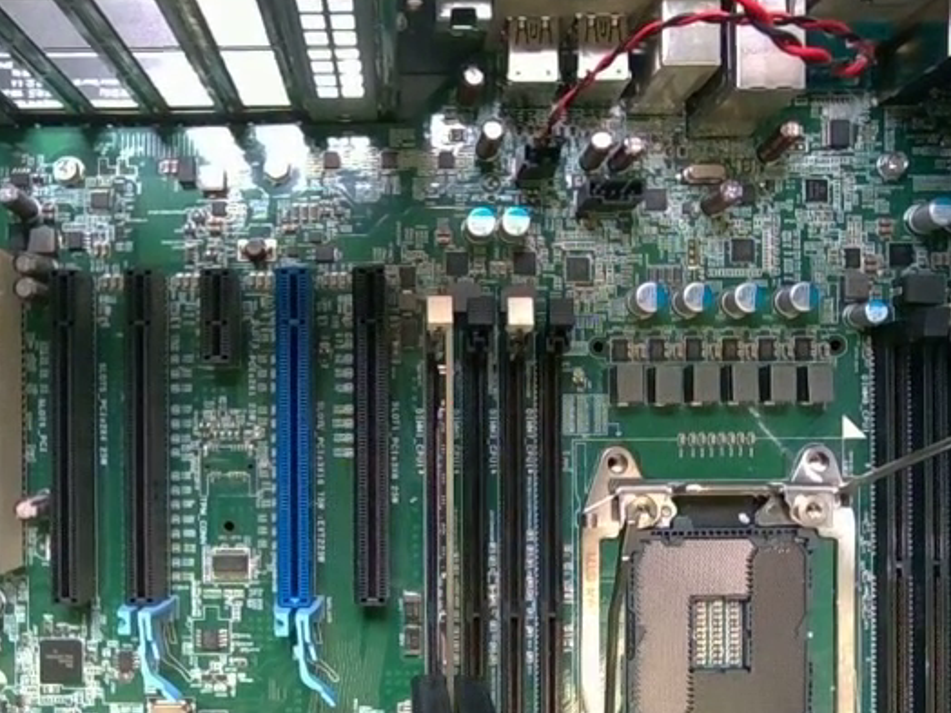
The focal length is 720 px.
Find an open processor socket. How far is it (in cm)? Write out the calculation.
Position in the image: (723, 623)
Opposite edges: (579, 621), (855, 621)
Apparent span = 855 - 579 = 276 px
Physical span ≈ 7.7 cm
Depth = focal length · physical span / apparent span = 720 · 7.7 / 276 = 20.1 cm
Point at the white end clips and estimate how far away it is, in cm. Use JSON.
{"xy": [441, 311], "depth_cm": 18.0}
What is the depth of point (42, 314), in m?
0.197
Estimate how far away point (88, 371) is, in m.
0.196
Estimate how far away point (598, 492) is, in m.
0.197
